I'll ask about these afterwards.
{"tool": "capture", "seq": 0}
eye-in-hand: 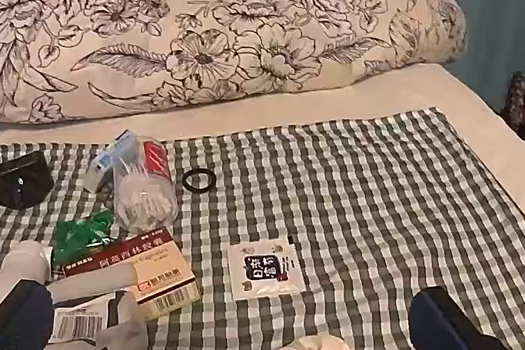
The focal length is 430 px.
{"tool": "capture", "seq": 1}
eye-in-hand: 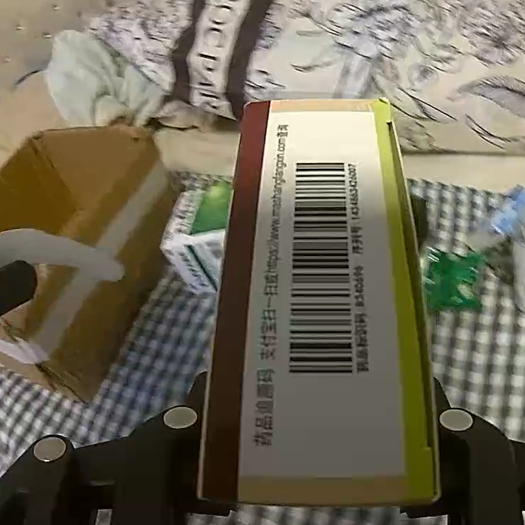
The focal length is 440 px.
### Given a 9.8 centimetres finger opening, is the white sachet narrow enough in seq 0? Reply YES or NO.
YES

